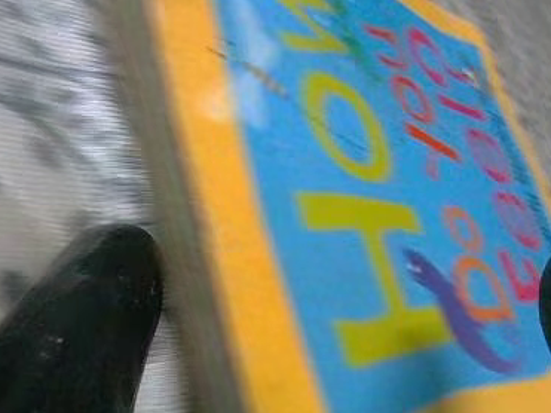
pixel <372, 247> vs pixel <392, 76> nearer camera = pixel <372, 247>
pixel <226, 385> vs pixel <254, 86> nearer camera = pixel <226, 385>
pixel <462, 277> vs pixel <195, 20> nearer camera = pixel <195, 20>
